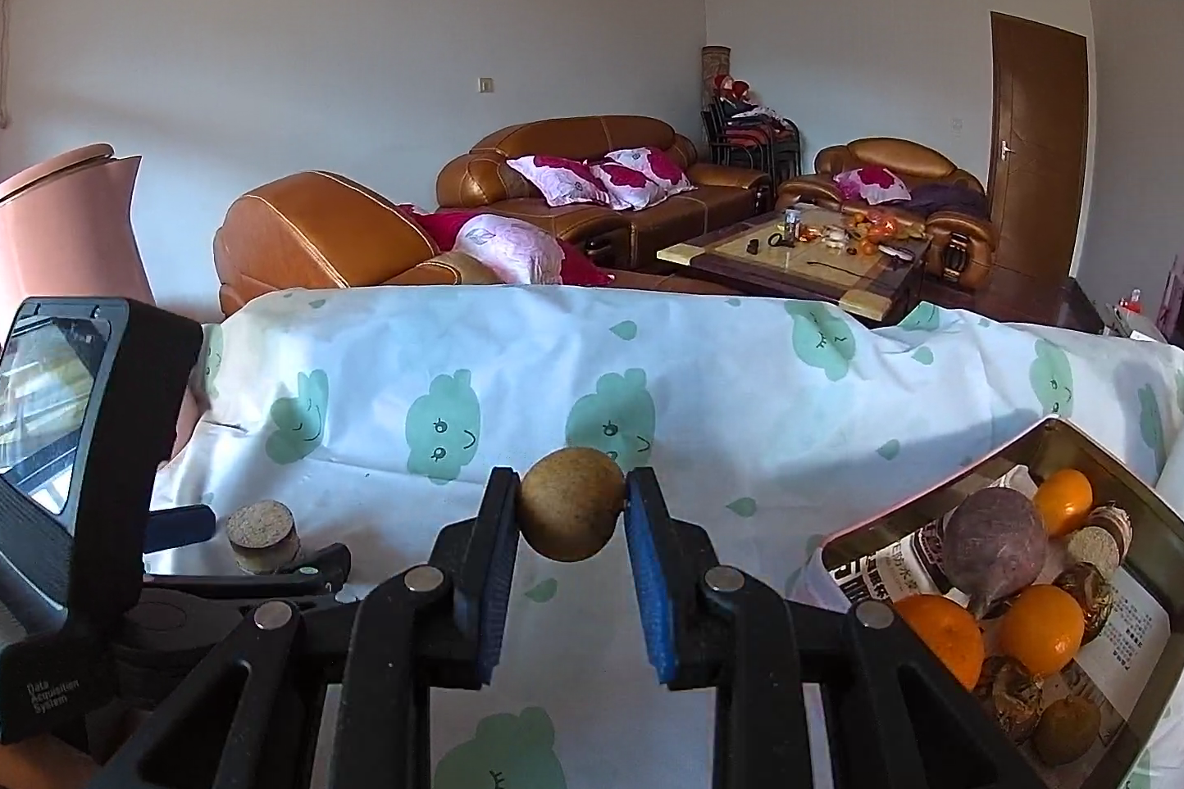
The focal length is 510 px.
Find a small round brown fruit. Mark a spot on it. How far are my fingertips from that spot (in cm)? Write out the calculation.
Where the fingertips would meet: pixel (571, 492), depth ≈ 12.9 cm
Small round brown fruit: pixel (572, 514), depth ≈ 10.8 cm
Forward = object depth − fingertip depth = 10.8 − 12.9 = -2.1 cm
Right of the fingertips ≈ 0.0 cm
Down from the fingertips ≈ -0.1 cm
Total distance = √(forward² + right² + down²) = √((-2.1)² + 0.0² + (-0.1)²) = 2.1 cm
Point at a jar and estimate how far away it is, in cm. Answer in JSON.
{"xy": [261, 524], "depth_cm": 17.9}
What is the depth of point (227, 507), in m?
0.212
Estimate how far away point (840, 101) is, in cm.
331.4
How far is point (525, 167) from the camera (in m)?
2.368
